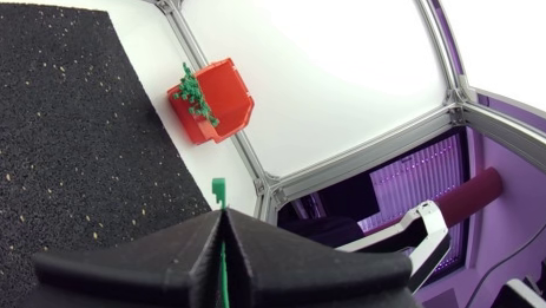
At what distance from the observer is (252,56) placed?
77.0cm

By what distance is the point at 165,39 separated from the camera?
2.040 feet

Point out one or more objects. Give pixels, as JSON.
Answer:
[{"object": "red box", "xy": [211, 99]}]

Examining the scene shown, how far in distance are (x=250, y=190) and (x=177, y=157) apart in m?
0.384

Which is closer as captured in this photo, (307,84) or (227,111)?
(227,111)

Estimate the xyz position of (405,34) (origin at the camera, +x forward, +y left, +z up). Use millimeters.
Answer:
(726, -442, 366)

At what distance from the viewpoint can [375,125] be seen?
0.836 m

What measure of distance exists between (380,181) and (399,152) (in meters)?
2.076

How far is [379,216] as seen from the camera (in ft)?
9.473

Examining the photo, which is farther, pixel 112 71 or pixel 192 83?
pixel 192 83

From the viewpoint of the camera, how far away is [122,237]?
25.8 cm

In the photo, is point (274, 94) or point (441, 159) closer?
point (274, 94)

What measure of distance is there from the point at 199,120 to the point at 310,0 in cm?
51.4

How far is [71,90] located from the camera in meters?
0.251

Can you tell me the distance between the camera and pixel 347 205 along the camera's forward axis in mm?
2071

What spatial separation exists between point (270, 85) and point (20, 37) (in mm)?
685

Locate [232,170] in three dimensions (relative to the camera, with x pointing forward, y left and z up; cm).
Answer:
(72.6, 10.9, -4.6)

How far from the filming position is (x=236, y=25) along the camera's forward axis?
2.416 feet
